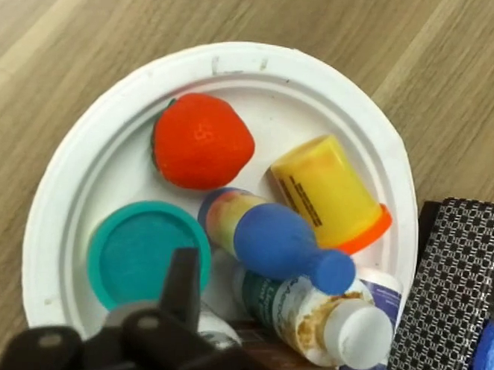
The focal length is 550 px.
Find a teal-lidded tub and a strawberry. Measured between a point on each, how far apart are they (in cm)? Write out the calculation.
Teal-lidded tub: at (146, 252), depth ≈ 22.3 cm
Strawberry: at (201, 142), depth ≈ 24.0 cm
Difference in the image plane ≈ 5.1 cm
Depth difference = 24.0 − 22.3 = 1.7 cm
Total distance = √(difference in the image plane² + depth difference²) = √(5.1² + 1.7²) = 5.4 cm
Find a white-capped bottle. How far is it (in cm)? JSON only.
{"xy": [313, 319], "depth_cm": 22.9}
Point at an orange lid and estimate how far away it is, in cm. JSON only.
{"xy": [368, 233], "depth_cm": 27.2}
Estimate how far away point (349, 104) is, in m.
0.296
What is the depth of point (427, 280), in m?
0.319
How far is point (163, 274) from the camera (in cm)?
22.6
